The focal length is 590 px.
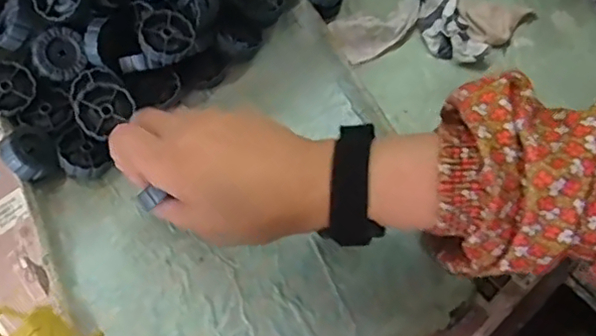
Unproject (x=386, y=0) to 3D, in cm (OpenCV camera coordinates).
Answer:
(7.8, -14.9, 52.2)

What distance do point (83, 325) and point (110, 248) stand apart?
5.5 centimetres

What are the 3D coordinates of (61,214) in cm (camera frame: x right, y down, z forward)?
(-16.3, 3.2, 40.9)

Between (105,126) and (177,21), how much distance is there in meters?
0.095

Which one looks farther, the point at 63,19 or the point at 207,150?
the point at 63,19

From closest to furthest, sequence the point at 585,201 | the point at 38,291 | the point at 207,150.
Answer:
1. the point at 585,201
2. the point at 207,150
3. the point at 38,291

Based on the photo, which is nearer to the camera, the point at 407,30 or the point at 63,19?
the point at 63,19

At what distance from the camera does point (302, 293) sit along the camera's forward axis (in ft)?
1.331

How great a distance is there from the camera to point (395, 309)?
410mm

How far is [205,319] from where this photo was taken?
0.392 metres

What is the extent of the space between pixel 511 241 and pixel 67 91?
326mm

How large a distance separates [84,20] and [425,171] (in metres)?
0.279

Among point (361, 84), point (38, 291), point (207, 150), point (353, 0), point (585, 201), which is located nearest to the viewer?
point (585, 201)

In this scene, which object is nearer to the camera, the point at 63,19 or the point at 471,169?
the point at 471,169

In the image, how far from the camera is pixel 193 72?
0.459 m

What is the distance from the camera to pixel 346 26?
48.9 centimetres

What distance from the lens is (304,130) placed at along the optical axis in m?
0.475

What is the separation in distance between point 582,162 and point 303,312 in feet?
0.649

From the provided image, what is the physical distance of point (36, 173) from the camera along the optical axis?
1.325 ft

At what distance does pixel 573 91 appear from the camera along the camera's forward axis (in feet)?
1.712

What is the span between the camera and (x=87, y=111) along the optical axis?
1.345ft

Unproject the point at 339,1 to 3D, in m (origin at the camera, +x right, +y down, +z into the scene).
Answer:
(0.035, -0.143, 0.505)

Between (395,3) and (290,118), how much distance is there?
0.479 ft
